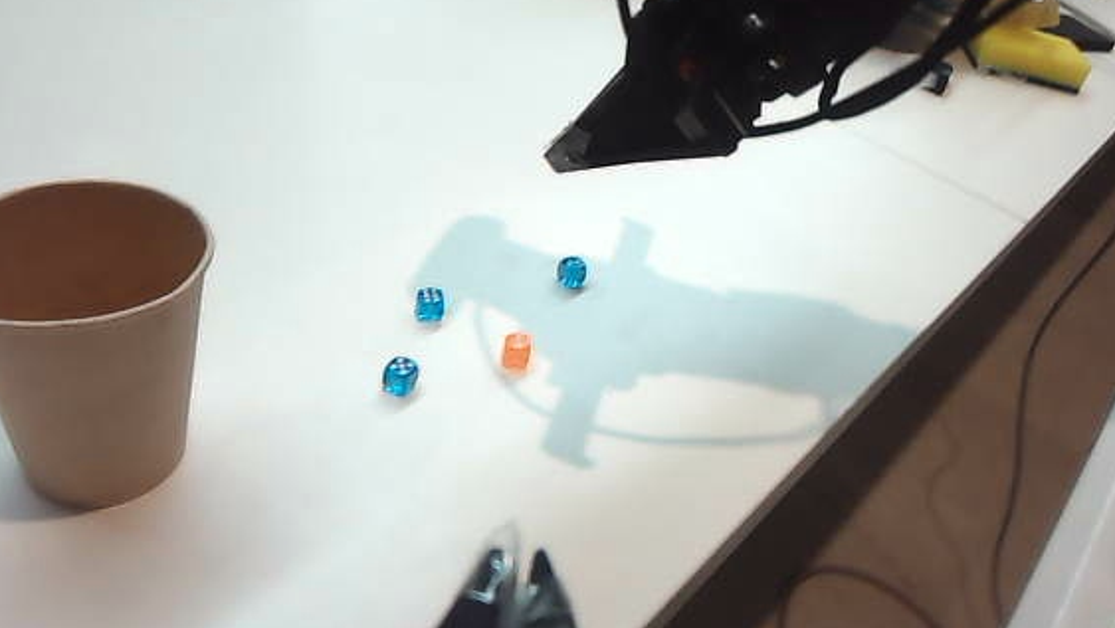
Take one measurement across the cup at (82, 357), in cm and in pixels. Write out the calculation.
Real span ~ 10.9 cm
Edge pixels: (82, 181), (82, 506)
Span in the image = 506 - 181 = 325 px
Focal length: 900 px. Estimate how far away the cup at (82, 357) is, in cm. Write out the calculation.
Distance = focal length * real span / span in the image = 900 * 10.9 / 325 = 30.2 cm
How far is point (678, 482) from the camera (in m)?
0.373
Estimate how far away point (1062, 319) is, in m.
1.920
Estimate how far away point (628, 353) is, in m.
0.430
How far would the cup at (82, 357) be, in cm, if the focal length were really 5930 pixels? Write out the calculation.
Distance = focal length * real span / span in the image = 5930 * 10.9 / 325 = 198.9 cm
